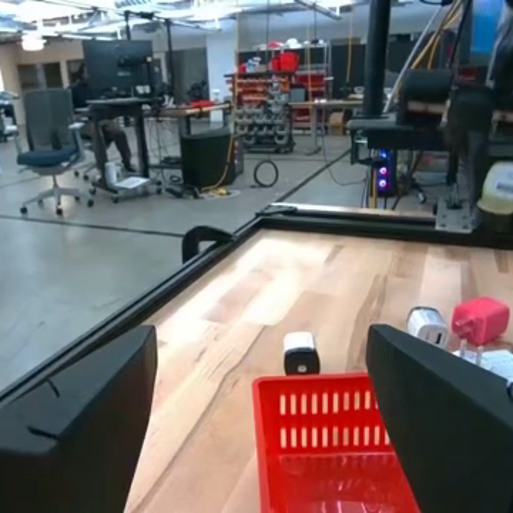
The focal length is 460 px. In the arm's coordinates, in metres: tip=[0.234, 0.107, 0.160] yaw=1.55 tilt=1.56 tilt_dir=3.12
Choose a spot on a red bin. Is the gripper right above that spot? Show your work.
Red bin: at (331, 428)
Spot straight below the gripper: below the picture
Gap right in the picture ≈ 0.050 m
Gap up in the picture ≈ 0.152 m
Picture right, in the arm's axes = (cos(yaw), sin(yaw)) = (cos(1.55), sin(1.55)) = (0.021, 1.000)
Picture up, in the arm's axes = (-sin(yaw), cos(yaw)) = (-1.000, 0.021)
Move = gap right * picture right + gap up * picture up = 0.050 * (0.021, 1.000) + 0.152 * (-1.000, 0.021) = (-0.151, 0.053) m
Goal = tip + move = (0.234, 0.107) + (-0.151, 0.053) = (0.083, 0.160) m
Length of the move = sqrt((-0.151)^2 + 0.053^2) = 0.160 m
Lined up (within 0.02 m)? 0.160 >= 0.02, so no
